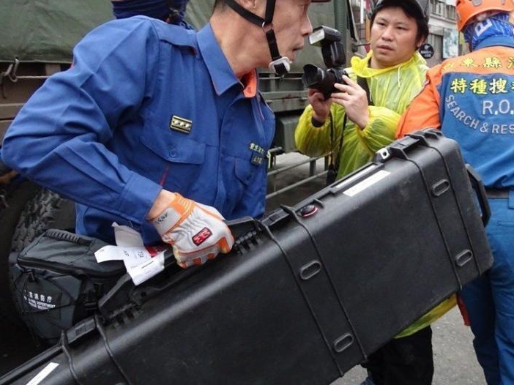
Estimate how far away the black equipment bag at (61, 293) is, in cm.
125.7
